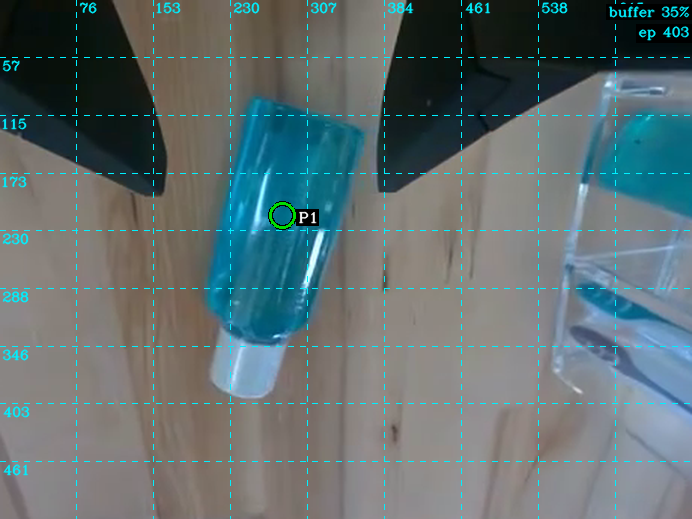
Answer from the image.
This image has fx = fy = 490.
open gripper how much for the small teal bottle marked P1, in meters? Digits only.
0.03

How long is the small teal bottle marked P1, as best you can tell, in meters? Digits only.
0.09

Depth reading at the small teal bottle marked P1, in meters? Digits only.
0.14

